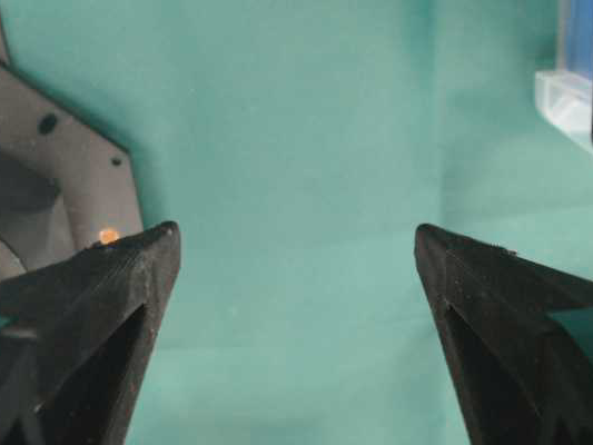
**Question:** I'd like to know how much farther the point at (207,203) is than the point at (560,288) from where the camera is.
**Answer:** 32.2 centimeters

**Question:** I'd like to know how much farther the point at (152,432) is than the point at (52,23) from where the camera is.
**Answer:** 12.2 centimeters

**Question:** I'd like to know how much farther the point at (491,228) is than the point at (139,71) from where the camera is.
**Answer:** 6.4 centimeters

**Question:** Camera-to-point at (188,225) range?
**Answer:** 44.0 centimeters

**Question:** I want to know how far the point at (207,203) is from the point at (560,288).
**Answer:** 33.7 centimeters

